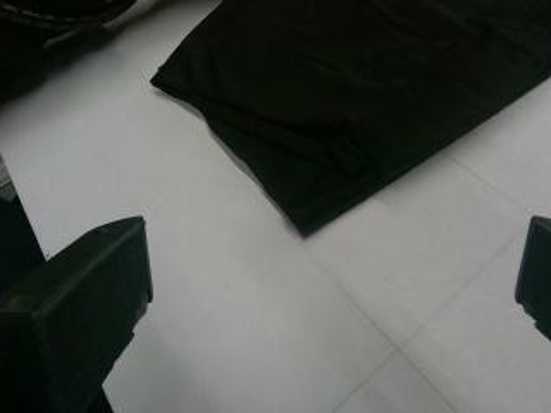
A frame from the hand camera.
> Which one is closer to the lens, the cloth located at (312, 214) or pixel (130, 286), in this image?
Pixel (130, 286).
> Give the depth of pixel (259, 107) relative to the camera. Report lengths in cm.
22.3 cm.
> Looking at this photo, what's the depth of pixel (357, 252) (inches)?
7.0 in.
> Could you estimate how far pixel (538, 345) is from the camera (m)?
0.144 m.
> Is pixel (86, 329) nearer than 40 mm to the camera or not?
No.
